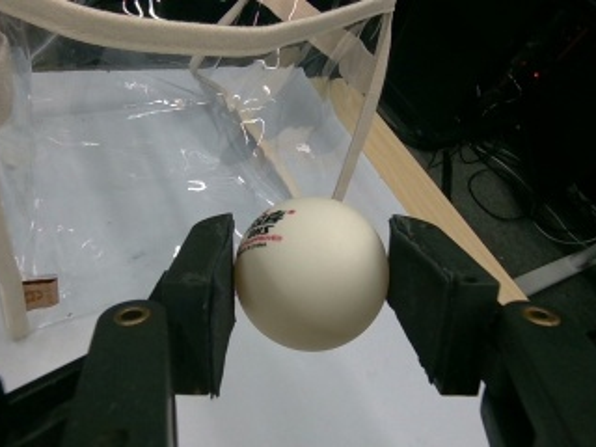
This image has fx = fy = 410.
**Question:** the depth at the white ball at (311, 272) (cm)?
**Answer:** About 7.9 cm.

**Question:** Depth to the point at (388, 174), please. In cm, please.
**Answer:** 49.3 cm from the camera.

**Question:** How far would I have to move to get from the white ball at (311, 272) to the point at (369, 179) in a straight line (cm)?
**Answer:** About 38.7 cm.

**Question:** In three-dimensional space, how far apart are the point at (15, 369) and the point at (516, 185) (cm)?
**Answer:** They're about 183.1 cm apart.

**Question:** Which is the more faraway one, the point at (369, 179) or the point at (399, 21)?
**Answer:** The point at (399, 21) is further.

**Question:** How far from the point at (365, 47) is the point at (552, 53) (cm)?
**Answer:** That's roughly 172.4 cm.

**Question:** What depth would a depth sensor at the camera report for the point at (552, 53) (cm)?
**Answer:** Its depth is about 160.9 cm.

